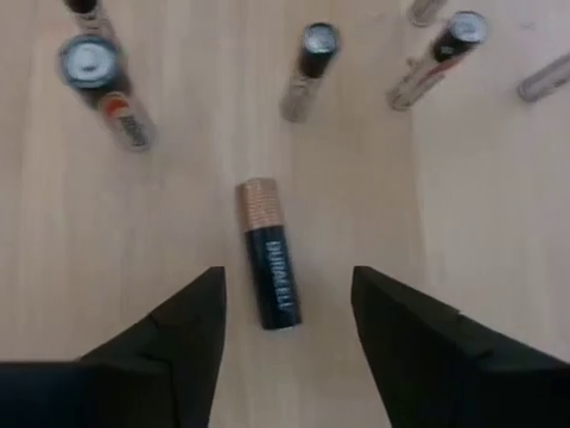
For a grab at the centre of this view, which way would the grab be too far relative to the silvery battery located at (419, 18), right or left? left
Claim one: the silvery battery located at (419, 18) sits left of the small dark battery located at (266, 244). Claim two: the silvery battery located at (419, 18) sits right of the small dark battery located at (266, 244). Which claim is false, the first claim or the second claim? the first claim
